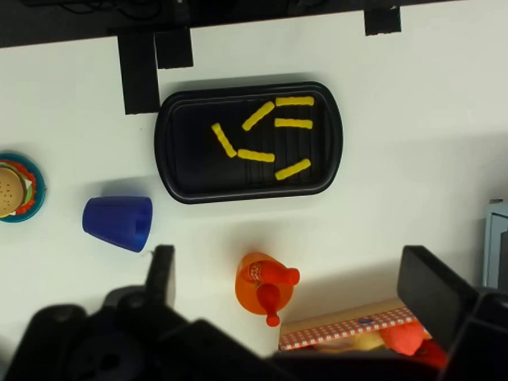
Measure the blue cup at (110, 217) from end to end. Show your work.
Real size ≈ 9.4 cm
Edges: (83, 211), (150, 226)
Apparent size = √((150 - 83)² + (226 - 211)²) = 69 px
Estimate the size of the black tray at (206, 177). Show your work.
Real size ≈ 25.8 cm
Edges: (154, 150), (341, 135)
Apparent size = √((341 - 154)² + (150 - 135)²) = 188 px
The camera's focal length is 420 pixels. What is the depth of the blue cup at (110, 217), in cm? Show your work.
Depth = focal length × real size / apparent size = 420 × 9.4 / 69 = 57.2 cm
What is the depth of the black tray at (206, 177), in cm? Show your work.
Depth = focal length × real size / apparent size = 420 × 25.8 / 188 = 57.6 cm
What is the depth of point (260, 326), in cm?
64.8
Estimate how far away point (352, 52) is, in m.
0.576
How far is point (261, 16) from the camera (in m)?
0.643
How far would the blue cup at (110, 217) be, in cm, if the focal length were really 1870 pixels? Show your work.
Depth = focal length × real size / apparent size = 1870 × 9.4 / 69 = 254.8 cm
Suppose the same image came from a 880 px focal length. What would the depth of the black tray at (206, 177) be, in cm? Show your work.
Depth = focal length × real size / apparent size = 880 × 25.8 / 188 = 120.8 cm
